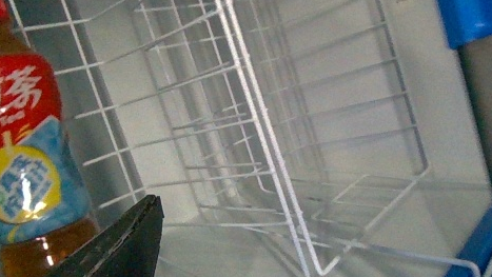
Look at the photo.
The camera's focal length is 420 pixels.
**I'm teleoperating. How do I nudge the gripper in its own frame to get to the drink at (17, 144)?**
18.3 cm to the left; 7.5 cm down; 14.0 cm forward

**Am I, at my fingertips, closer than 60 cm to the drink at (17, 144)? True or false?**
true

